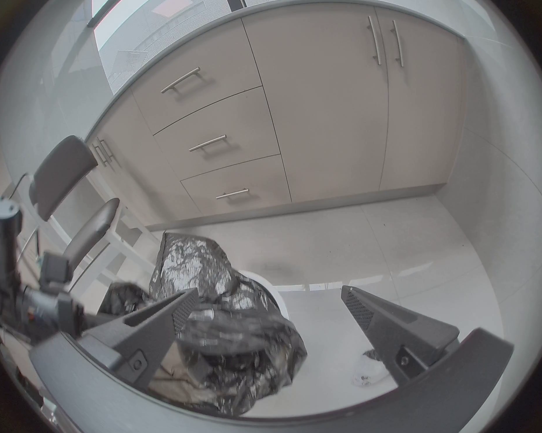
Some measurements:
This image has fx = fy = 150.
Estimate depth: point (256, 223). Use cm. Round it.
I'd say 76 cm.
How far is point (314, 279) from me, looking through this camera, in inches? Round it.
19 in, roughly.
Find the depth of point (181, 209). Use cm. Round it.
Roughly 72 cm.
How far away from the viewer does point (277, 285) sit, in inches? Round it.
Looks like 20 in.
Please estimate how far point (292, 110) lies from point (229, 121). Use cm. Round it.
About 20 cm apart.
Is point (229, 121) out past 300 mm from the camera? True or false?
True
